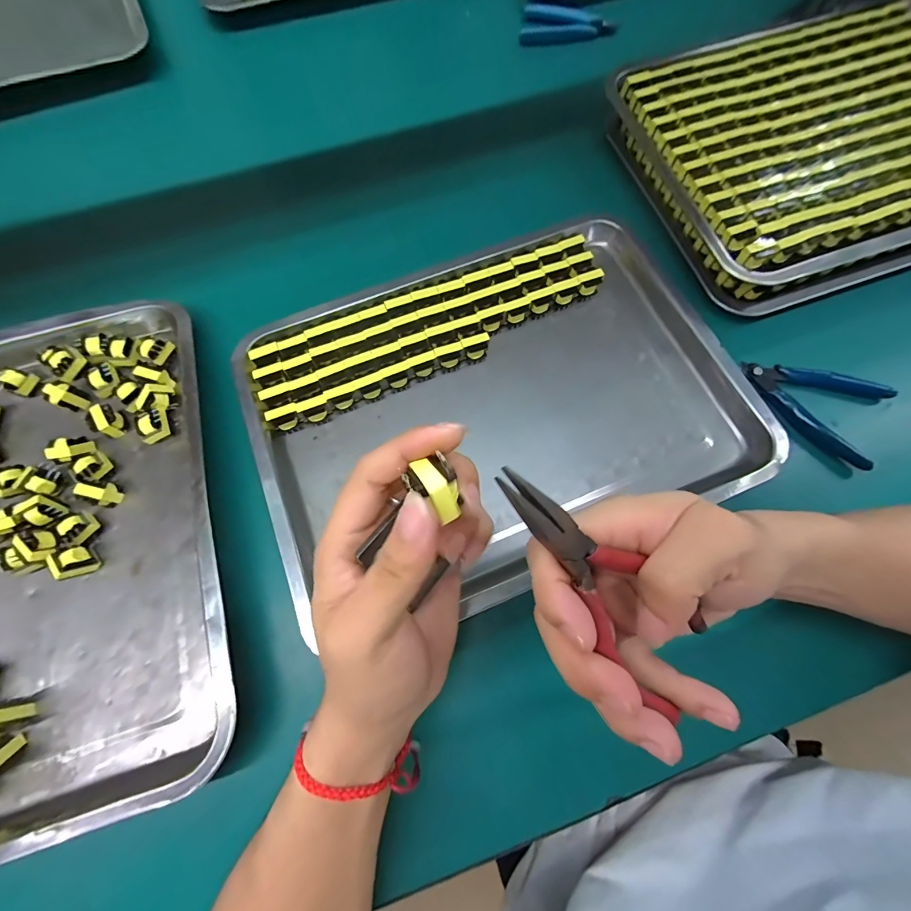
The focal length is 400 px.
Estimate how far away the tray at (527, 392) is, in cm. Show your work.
Edge pixels: (290, 596), (785, 430)
Real size across the view: about 44.7 cm
Size in pixels = sqrt((785 - 290)^2 + (596 - 430)^2) = 522 px
Distance = focal length * real size / size in pixels = 400 * 44.7 / 522 = 34.3 cm
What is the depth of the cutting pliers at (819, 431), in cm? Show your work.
Edge pixels: (741, 365), (872, 467)
Real size across the view: about 14.1 cm
Size in pixels = sqrt((872 - 741)^2 + (467 - 365)^2) = 166 px
Distance = focal length * real size / size in pixels = 400 * 14.1 / 166 = 34.0 cm
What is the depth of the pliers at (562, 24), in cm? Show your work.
Edge pixels: (521, 28), (616, 28)
Real size across the view: about 11.6 cm
Size in pixels = 616 - 521 = 95 px
Distance = focal length * real size / size in pixels = 400 * 11.6 / 95 = 48.8 cm
